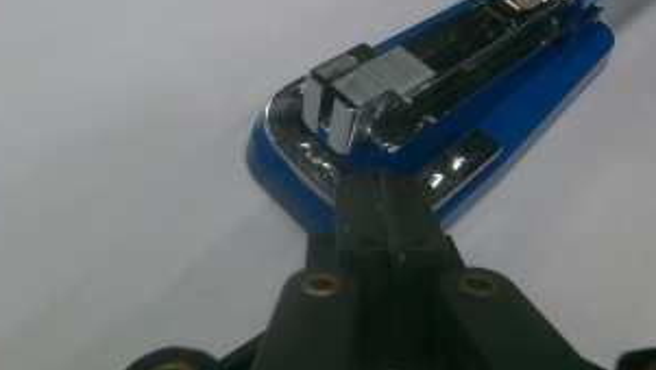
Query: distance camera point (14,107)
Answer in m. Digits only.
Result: 0.14
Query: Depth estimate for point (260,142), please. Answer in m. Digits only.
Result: 0.13
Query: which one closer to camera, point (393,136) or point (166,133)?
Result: point (393,136)
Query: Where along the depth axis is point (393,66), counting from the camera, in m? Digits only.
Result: 0.11
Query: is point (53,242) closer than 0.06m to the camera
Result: no
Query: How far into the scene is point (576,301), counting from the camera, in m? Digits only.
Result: 0.12
